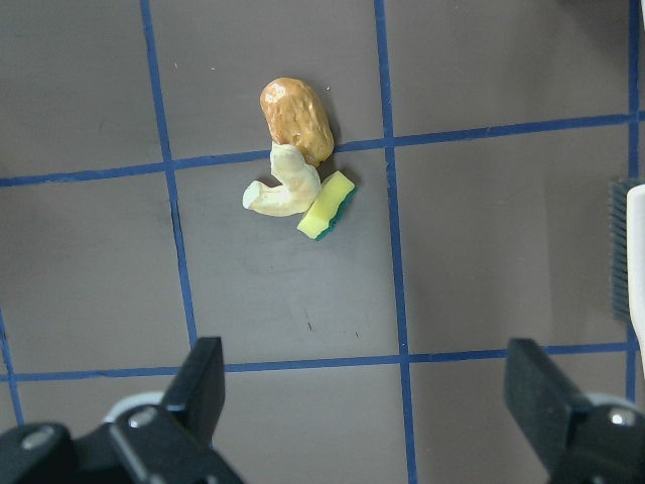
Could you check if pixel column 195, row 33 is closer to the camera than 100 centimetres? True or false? true
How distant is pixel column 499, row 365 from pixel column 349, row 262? Pixel column 349, row 262 and pixel column 499, row 365 are 19.3 centimetres apart.
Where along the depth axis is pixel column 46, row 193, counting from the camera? Pixel column 46, row 193 lies at roughly 53.2 centimetres from the camera.
